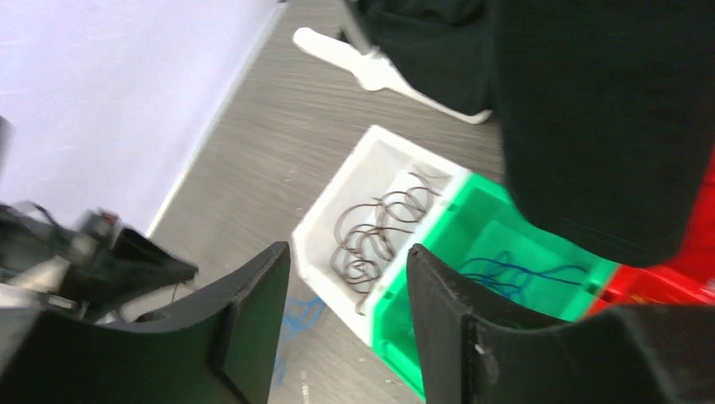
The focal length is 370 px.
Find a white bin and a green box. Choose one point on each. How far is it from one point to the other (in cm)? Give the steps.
White bin: pixel (373, 174), depth ~ 39.8 cm
Green box: pixel (482, 227), depth ~ 35.0 cm
Offset across the image ~ 11.6 cm
Depth offset = 39.8 - 35.0 = 4.8 cm
Total distance = sqrt(offset across the image**2 + depth offset**2) = sqrt(11.6**2 + 4.8**2) = 12.6 cm
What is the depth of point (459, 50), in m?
0.388
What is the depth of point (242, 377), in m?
0.088
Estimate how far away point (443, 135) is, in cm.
42.1
